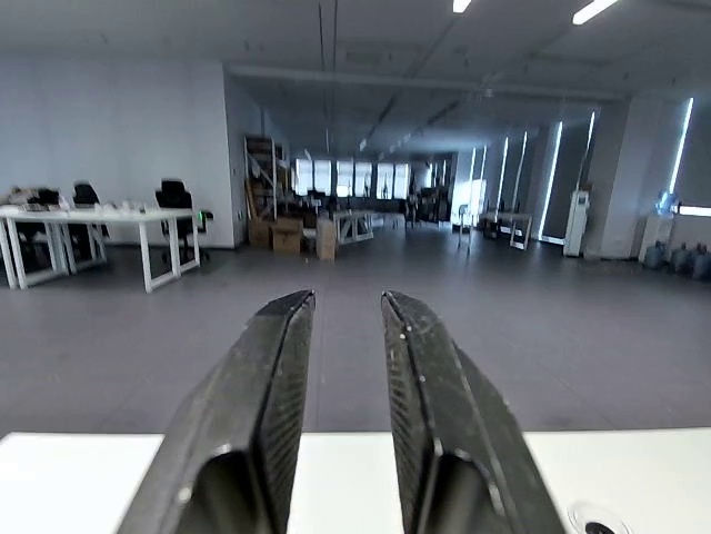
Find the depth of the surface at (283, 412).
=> About 63 mm from the camera.
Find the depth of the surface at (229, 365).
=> About 63 mm from the camera.
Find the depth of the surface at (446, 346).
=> About 68 mm from the camera.
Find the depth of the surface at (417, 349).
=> About 68 mm from the camera.
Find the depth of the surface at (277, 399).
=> About 60 mm from the camera.
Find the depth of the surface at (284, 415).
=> About 64 mm from the camera.
